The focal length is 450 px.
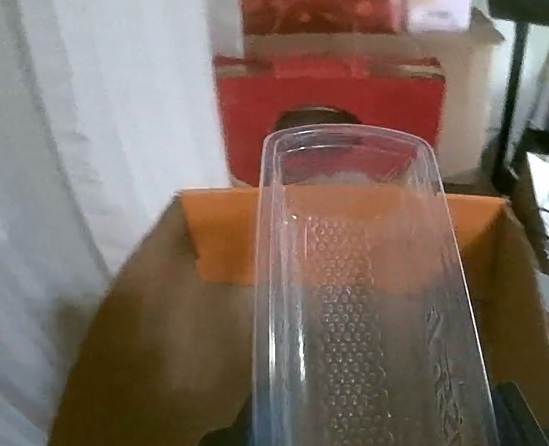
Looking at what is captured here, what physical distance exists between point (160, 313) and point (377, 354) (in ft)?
0.821

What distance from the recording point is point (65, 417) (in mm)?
229

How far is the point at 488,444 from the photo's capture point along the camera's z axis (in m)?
0.083

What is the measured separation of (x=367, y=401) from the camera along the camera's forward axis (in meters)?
0.113

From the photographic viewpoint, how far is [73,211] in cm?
35.4

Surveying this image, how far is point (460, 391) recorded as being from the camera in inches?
3.87

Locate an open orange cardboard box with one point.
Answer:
(155, 362)

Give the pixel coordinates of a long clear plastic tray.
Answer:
(366, 333)

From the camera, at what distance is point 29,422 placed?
37.9 cm

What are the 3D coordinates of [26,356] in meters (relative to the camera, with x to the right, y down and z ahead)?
(-0.241, 0.111, 0.364)

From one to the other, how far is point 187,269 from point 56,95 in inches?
7.37

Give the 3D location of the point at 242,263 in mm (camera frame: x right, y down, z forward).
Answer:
(-29, 35, 399)

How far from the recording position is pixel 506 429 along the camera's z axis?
8.0cm

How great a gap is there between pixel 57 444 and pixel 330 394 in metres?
0.193

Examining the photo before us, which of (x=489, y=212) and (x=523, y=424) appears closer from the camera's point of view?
(x=523, y=424)

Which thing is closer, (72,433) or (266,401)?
(266,401)

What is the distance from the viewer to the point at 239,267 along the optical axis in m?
0.402

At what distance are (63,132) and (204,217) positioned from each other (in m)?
0.141

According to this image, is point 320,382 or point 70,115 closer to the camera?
point 320,382
